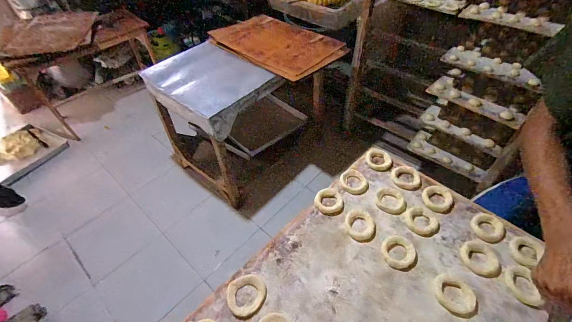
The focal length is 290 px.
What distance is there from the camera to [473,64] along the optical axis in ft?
4.23

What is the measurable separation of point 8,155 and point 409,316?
2778 mm

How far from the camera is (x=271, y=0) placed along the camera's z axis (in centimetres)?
194.1

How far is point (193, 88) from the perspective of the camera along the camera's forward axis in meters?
1.44

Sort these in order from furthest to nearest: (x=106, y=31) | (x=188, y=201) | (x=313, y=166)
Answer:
(x=106, y=31) > (x=313, y=166) > (x=188, y=201)

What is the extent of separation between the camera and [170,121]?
6.050 feet

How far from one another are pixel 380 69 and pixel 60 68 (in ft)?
7.77

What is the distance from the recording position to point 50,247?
1736 mm

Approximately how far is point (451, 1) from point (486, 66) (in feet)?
1.07

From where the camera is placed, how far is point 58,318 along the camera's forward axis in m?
1.44

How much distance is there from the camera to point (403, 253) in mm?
549

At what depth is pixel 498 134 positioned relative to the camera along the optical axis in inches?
59.50

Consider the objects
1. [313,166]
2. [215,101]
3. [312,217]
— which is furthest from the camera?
[313,166]

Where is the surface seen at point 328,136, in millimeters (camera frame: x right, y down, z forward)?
(304, -176, 2102)

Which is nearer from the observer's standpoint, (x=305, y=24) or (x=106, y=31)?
(x=305, y=24)

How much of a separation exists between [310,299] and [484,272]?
1.045 ft

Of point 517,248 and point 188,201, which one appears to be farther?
point 188,201

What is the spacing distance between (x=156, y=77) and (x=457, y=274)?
1.49 metres

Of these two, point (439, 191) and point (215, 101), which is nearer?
point (439, 191)

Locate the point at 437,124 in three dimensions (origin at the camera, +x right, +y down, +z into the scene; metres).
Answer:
(0.892, -0.213, 1.721)

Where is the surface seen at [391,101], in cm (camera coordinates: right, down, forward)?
(69.7, -39.2, 192.1)

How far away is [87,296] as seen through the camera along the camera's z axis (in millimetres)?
1549

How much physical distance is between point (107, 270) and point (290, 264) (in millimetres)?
1587
